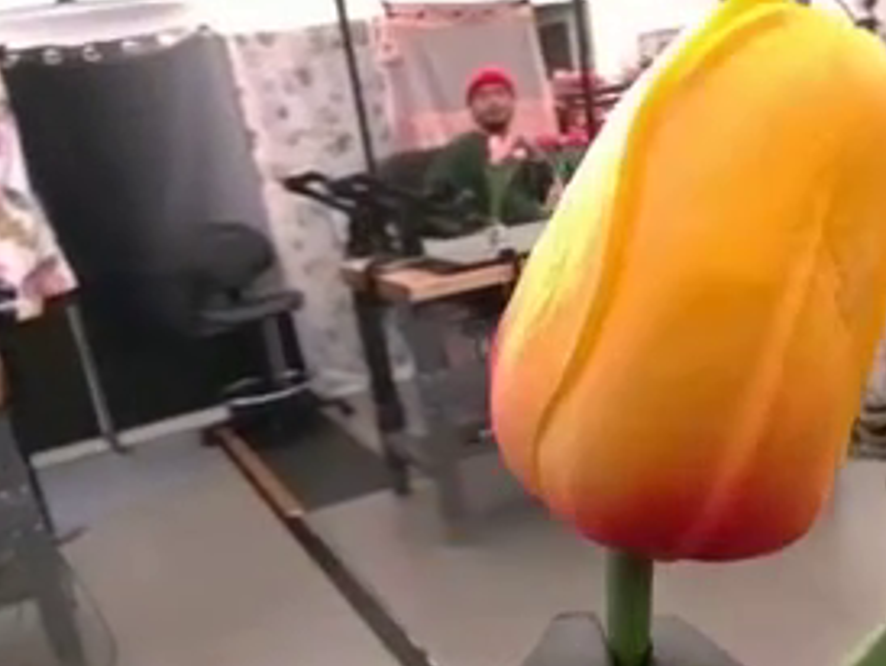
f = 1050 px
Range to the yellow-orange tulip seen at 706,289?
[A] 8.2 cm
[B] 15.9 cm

[A] 8.2 cm

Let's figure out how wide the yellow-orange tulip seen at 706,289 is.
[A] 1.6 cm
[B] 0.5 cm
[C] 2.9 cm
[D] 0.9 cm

[C] 2.9 cm

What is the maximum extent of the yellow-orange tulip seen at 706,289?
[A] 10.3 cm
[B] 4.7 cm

[B] 4.7 cm

